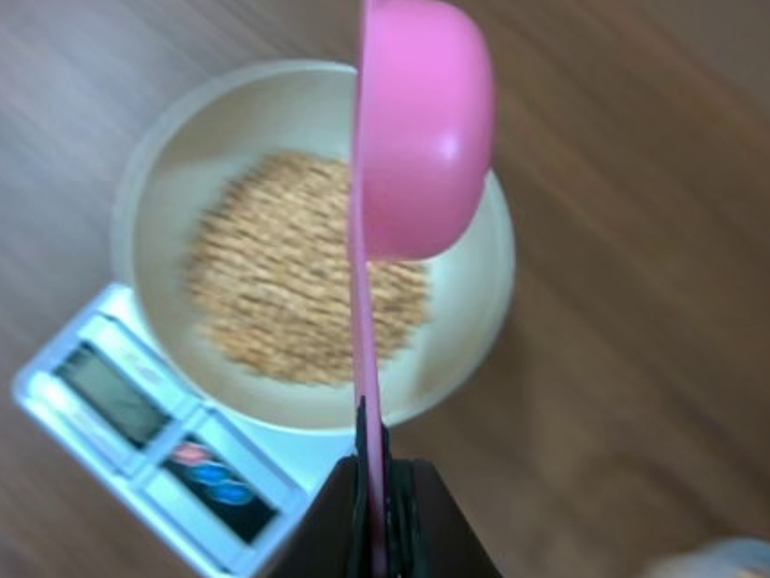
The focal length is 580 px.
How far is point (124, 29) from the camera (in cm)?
37.1
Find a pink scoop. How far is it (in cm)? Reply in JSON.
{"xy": [425, 92], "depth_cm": 12.4}
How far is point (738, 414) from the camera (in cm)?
37.7
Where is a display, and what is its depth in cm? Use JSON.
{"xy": [119, 401], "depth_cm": 29.9}
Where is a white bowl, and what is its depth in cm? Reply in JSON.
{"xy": [274, 106], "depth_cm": 28.3}
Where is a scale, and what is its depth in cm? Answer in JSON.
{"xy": [219, 476], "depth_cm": 29.7}
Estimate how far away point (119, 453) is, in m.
0.29
